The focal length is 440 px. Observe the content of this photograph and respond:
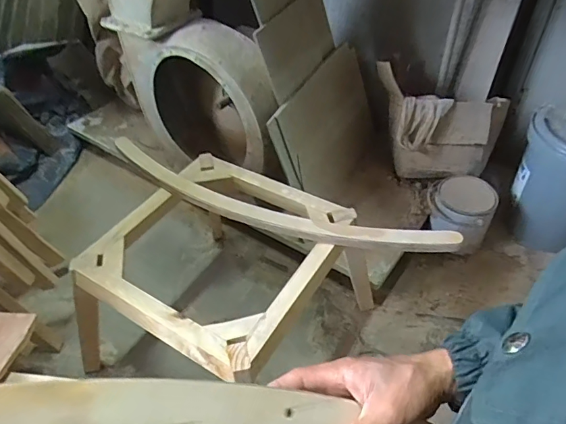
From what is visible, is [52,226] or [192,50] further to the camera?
[52,226]

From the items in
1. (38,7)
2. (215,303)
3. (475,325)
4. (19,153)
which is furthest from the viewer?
(38,7)

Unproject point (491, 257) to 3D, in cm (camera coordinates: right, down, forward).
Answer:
(67.9, 14.9, 142.2)

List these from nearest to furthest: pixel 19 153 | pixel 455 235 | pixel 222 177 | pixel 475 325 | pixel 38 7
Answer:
pixel 475 325 < pixel 455 235 < pixel 222 177 < pixel 19 153 < pixel 38 7

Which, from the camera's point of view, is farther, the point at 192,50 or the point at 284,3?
the point at 284,3

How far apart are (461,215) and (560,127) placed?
1.299 ft

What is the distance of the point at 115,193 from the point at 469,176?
1.308m

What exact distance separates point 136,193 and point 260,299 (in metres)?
0.769

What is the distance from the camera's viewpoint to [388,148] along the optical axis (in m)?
1.487

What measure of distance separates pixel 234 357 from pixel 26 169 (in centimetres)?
139.5

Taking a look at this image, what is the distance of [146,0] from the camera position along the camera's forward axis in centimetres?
109.5

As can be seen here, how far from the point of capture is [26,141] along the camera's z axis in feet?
5.863

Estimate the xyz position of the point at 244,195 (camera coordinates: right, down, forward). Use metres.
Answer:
(-0.099, -0.042, 1.114)

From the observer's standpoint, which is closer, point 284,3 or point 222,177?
point 222,177

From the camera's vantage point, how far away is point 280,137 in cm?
116.0

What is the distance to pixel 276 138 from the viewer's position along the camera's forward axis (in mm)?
1168

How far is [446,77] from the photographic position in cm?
168.2

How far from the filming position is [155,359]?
110.2cm

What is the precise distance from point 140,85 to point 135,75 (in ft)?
0.108

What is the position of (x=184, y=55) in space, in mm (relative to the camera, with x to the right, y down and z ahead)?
(-261, -415, 1153)

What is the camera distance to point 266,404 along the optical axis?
362mm

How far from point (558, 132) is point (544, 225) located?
13.04 inches

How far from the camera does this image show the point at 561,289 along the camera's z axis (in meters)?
0.233
